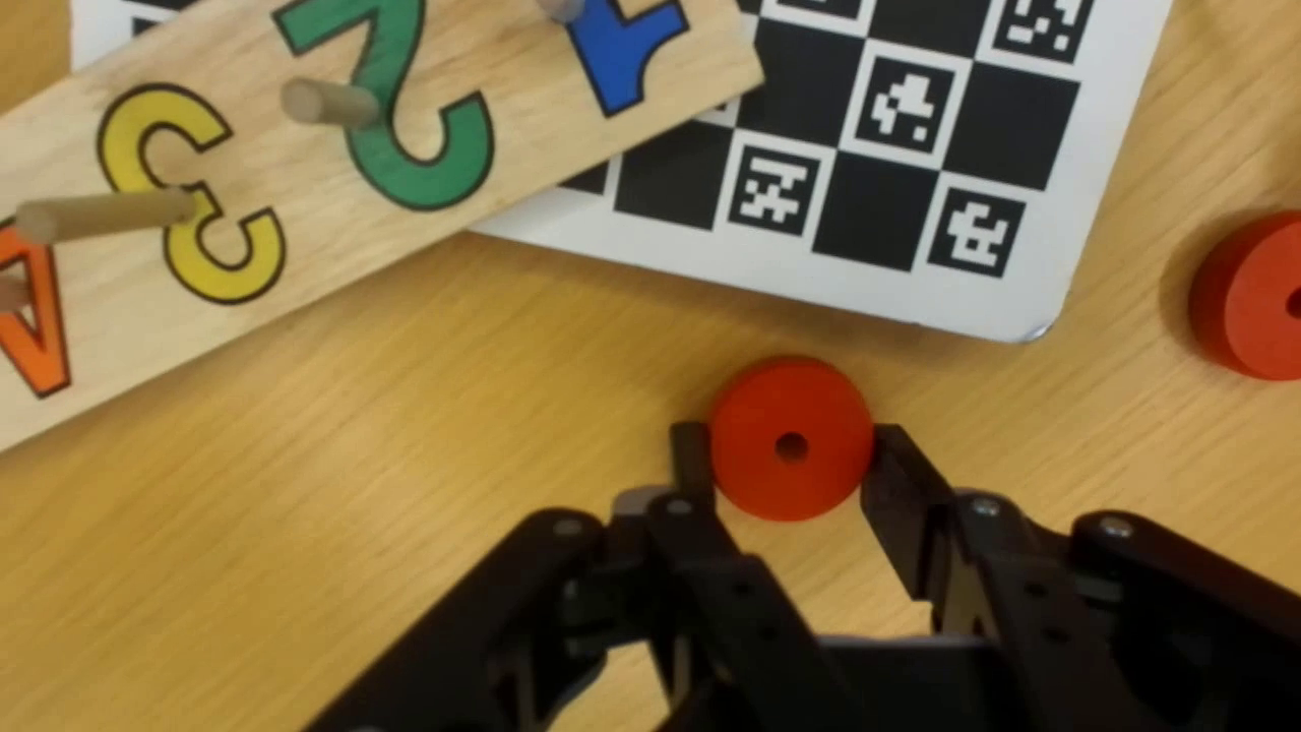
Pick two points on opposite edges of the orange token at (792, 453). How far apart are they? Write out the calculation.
True size ~ 3.7 cm
Endpoints: (784, 356), (799, 520)
Size in the image = sqrt((799 - 784)**2 + (520 - 356)**2) = 165 px
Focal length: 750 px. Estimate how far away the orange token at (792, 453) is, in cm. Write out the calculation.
Depth = focal length * true size / size in the image = 750 * 3.7 / 165 = 16.8 cm
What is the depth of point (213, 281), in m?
0.144
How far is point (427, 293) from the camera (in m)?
0.166
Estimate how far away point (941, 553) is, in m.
0.128
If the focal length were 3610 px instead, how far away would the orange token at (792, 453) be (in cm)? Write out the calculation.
Depth = focal length * true size / size in the image = 3610 * 3.7 / 165 = 81.0 cm
